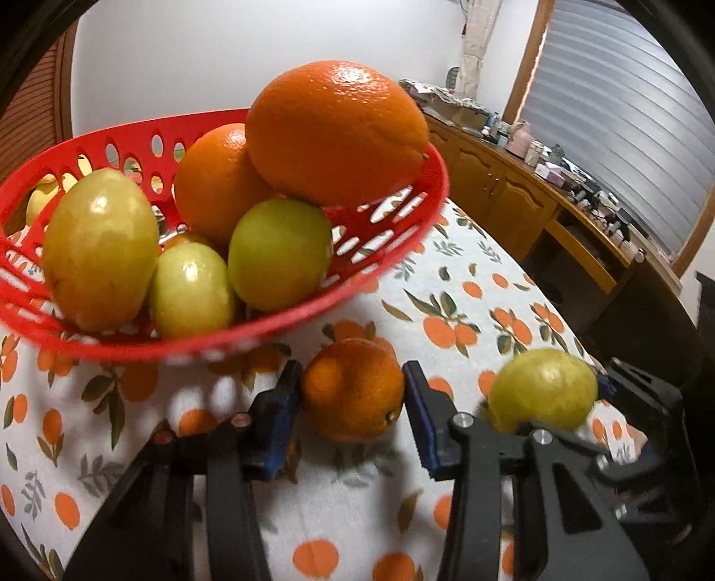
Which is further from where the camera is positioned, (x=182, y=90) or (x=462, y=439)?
(x=182, y=90)

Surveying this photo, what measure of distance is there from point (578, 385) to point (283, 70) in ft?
6.979

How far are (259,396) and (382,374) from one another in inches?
1.84

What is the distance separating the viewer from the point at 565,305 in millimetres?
1211

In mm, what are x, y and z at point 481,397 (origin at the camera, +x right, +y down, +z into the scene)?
(81, 64, 154)

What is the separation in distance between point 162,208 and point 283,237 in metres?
0.150

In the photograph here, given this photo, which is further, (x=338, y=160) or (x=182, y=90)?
(x=182, y=90)

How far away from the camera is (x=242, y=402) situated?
0.121 m

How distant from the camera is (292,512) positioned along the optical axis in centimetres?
9.0

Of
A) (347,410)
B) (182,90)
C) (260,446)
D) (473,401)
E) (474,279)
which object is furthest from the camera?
(182,90)

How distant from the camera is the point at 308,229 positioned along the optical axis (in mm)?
116

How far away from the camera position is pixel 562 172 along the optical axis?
3.546 feet

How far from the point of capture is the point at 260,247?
109 millimetres

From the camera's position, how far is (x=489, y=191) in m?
1.292

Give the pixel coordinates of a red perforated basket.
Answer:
(393, 233)

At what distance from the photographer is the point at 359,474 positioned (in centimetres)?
11.0

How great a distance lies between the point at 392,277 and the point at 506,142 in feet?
5.856

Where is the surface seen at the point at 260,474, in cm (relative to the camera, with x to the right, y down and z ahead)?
(-2.7, 5.0, 6.2)
